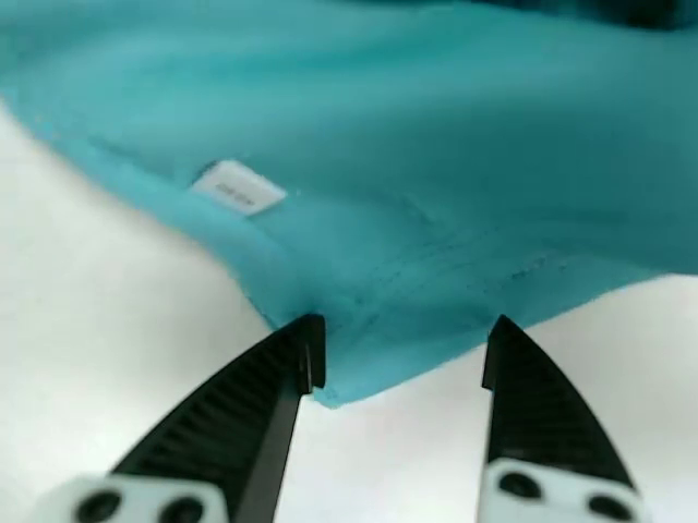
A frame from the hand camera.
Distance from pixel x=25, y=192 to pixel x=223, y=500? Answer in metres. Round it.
They're about 0.09 metres apart.

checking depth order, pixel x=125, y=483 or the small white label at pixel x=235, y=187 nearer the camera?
Pixel x=125, y=483 is nearer the lens.

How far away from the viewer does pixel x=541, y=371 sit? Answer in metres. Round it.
It's roughly 0.10 metres from the lens.

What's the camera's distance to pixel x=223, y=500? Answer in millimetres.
72 millimetres or so.

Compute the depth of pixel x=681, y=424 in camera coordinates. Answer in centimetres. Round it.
The depth is 15 centimetres.

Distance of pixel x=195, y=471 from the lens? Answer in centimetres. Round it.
The camera is 8 centimetres from pixel x=195, y=471.

